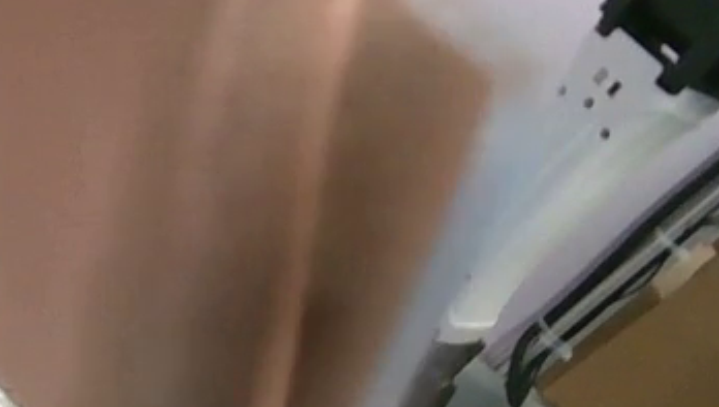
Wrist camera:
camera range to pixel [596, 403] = 99.8 cm
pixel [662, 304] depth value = 94.1 cm
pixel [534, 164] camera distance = 51.0 cm
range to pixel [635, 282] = 92.9 cm
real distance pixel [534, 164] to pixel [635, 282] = 46.2 cm
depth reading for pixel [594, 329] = 96.1 cm
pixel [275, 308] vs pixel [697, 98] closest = pixel [275, 308]
